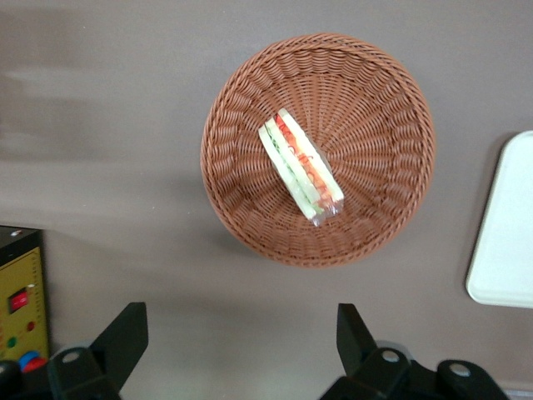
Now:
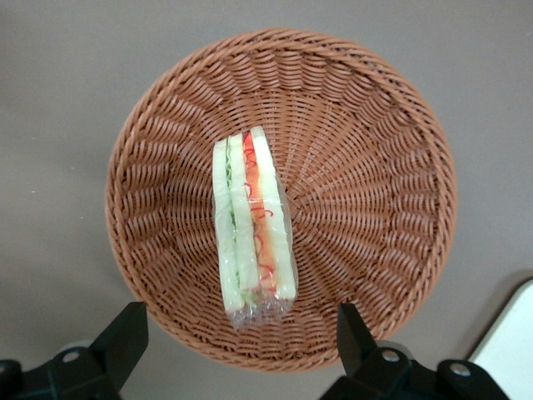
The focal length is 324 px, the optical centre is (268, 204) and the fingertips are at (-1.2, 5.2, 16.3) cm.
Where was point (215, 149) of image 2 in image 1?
[260, 134]
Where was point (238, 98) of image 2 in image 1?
[261, 96]
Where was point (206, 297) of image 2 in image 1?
[287, 233]
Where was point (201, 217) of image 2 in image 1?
[265, 182]
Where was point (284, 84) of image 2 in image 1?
[287, 75]
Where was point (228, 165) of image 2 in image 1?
[273, 140]
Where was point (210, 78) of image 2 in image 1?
[241, 91]
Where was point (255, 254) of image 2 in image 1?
[312, 183]
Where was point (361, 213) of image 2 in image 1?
[370, 139]
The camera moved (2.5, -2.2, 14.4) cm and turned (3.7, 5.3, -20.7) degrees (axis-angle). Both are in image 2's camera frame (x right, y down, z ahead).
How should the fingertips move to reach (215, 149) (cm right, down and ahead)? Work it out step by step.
In image 1: (260, 134)
Lens distortion: small
With the camera's turn undone = (260, 134) rotated by (-3.7, -5.3, 20.7) degrees = (252, 151)
Parallax in x = 252 - 215 = 37 px
Pixels from centre = 252 - 268 = -16 px
Depth = (focal length × move right - pixels from centre × move ahead) / parallax = (324 × 2.5 - (-16) × 14.4) / 37 = (810 - (-230.4)) / 37 = 1040.4 / 37 = 28.1 cm
Right of the camera = (x - centre x) × depth / focal length = (215 - 268) × 28.1 / 324 = -4.6 cm
Down from the camera = (y - centre y) × depth / focal length = (149 - 204) × 28.1 / 324 = -4.8 cm
From the fingertips = (right, down, depth) - fingertips = (-4.6, -4.8, 28.1) - (-1.2, 5.2, 16.3) = (-3.4, -10.0, 11.8) cm
Between the fingers? no
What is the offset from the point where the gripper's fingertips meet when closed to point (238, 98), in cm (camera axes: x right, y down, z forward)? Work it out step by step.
In image 1: (261, 96)
Lens distortion: small
With the camera's turn undone = (261, 96) rotated by (-3.7, -5.3, 20.7) degrees = (266, 117)
Parallax in x = 266 - 238 = 28 px
Pixels from centre = 266 - 268 = -2 px
Depth = (focal length × move right - pixels from centre × move ahead) / parallax = (324 × 2.5 - (-2) × 14.4) / 28 = (810 - (-28.8)) / 28 = 838.8 / 28 = 30.0 cm
Right of the camera = (x - centre x) × depth / focal length = (238 - 268) × 30.0 / 324 = -2.8 cm
Down from the camera = (y - centre y) × depth / focal length = (98 - 204) × 30.0 / 324 = -9.8 cm
From the fingertips = (right, down, depth) - fingertips = (-2.8, -9.8, 30.0) - (-1.2, 5.2, 16.3) = (-1.6, -15.0, 13.7) cm
Between the fingers? no
